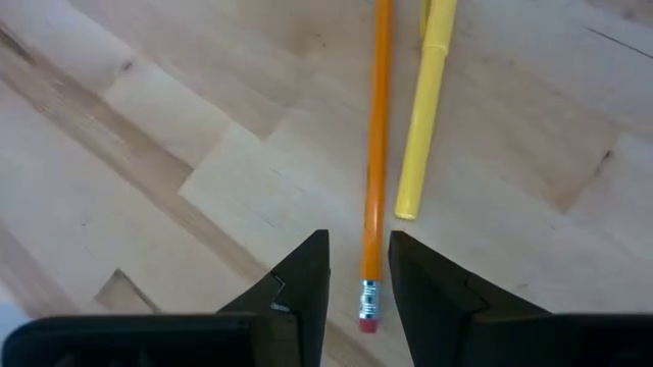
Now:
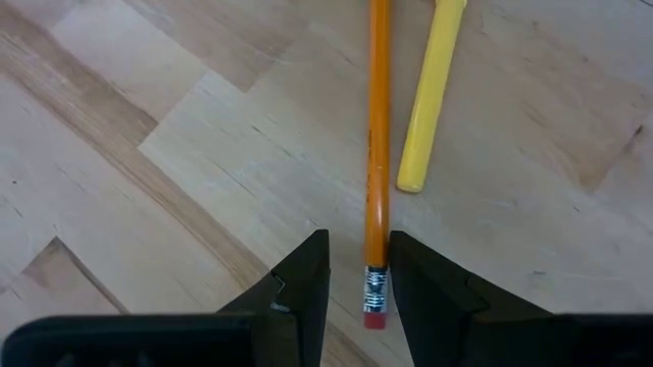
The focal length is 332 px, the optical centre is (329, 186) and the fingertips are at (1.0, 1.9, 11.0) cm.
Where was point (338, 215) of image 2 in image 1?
[344, 240]
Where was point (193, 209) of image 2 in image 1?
[226, 241]
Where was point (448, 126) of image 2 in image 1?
[439, 162]
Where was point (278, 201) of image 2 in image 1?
[294, 231]
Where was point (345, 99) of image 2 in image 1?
[348, 141]
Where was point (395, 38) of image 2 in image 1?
[389, 85]
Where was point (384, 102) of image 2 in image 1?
[381, 140]
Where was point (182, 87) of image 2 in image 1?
[212, 137]
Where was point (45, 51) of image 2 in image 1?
[100, 114]
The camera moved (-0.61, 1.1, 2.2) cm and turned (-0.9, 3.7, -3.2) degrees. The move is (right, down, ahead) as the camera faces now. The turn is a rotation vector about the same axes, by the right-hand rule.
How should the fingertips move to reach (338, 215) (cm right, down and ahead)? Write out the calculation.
Match in image 1: (344, 240)
Lens distortion: small
Corrected for the turn = (344, 240) rotated by (0.9, -3.7, 3.2) degrees = (320, 235)
Disparity in y = 235 - 215 = 20 px
Pixels from centre = 235 - 186 = 49 px
Depth = (focal length * move down - pixels from centre * move ahead) / disparity = (332 * 1.1 - 49 * 2.2) / 20 = (365.2 - 107.8) / 20 = 257.4 / 20 = 12.9 cm
Right of the camera = (x - centre x) * depth / focal length = (338 - 329) * 12.9 / 332 = 0.3 cm
Down from the camera = (y - centre y) * depth / focal length = (215 - 186) * 12.9 / 332 = 1.1 cm
Offset = (right, down, depth) - fingertips = (0.3, 1.1, 12.9) - (1.0, 1.9, 11.0) = (-0.7, -0.8, 1.9) cm
Is that point where the fingertips would close? no
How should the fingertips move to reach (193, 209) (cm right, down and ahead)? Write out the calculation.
Match in image 1: (226, 241)
Lens distortion: small
Corrected for the turn = (226, 241) rotated by (0.9, -3.7, 3.2) degrees = (199, 230)
Disparity in y = 230 - 209 = 21 px
Pixels from centre = 230 - 186 = 44 px
Depth = (focal length * move down - pixels from centre * move ahead) / disparity = (332 * 1.1 - 44 * 2.2) / 21 = (365.2 - 96.8) / 21 = 268.4 / 21 = 12.8 cm
Right of the camera = (x - centre x) * depth / focal length = (193 - 329) * 12.8 / 332 = -5.2 cm
Down from the camera = (y - centre y) * depth / focal length = (209 - 186) * 12.8 / 332 = 0.9 cm
Offset = (right, down, depth) - fingertips = (-5.2, 0.9, 12.8) - (1.0, 1.9, 11.0) = (-6.2, -1.0, 1.8) cm
Is that point where the fingertips would close? no
